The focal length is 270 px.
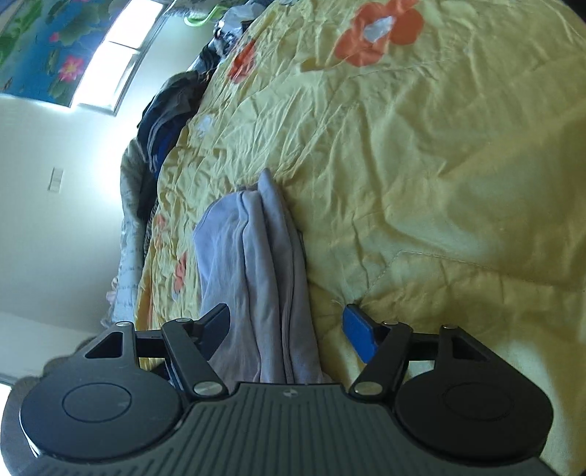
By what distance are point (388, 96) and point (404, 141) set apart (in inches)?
1.55

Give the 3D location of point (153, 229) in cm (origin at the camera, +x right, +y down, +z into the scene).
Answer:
(-37.9, -4.6, 69.6)

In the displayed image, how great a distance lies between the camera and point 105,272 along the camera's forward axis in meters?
1.784

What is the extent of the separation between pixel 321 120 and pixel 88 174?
2.061 m

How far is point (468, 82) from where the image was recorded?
0.347 feet

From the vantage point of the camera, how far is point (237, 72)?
413 mm

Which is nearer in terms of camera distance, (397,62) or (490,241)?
(490,241)

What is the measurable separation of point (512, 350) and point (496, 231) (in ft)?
0.167

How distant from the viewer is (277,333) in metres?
0.172

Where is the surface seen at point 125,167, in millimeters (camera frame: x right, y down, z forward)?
(-692, -328, 966)

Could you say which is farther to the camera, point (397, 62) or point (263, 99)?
point (263, 99)

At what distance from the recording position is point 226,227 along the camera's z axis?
262 mm

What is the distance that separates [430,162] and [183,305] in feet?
1.222

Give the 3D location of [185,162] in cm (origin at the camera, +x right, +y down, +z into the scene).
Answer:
(-20.5, -16.4, 49.3)

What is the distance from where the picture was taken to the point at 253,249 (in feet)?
0.680

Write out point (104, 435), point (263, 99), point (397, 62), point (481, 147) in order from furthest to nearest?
point (263, 99) → point (397, 62) → point (481, 147) → point (104, 435)

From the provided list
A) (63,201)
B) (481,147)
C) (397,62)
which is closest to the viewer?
(481,147)

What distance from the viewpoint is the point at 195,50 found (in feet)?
5.515

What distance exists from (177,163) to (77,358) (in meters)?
0.568

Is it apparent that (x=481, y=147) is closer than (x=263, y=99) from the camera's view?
Yes

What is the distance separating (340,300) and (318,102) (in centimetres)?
16.0

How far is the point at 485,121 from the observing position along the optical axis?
0.099 metres

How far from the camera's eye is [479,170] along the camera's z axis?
101mm
